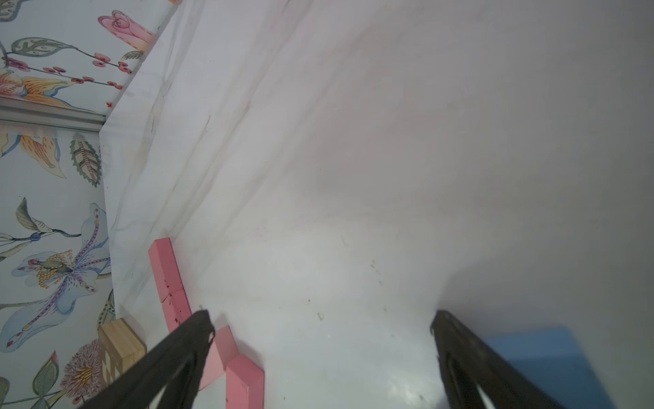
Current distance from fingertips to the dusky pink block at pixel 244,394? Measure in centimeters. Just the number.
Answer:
11.8
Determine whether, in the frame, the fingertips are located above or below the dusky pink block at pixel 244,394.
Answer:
above
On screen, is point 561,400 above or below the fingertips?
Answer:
below
